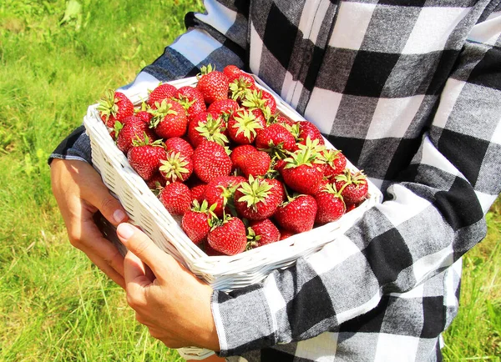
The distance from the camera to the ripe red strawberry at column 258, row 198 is 0.850m.
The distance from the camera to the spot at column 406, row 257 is 0.867m.
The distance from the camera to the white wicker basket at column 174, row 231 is 0.854m.
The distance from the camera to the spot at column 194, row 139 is 0.937m.
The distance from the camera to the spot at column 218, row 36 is 1.117m.
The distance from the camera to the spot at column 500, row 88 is 0.861m.
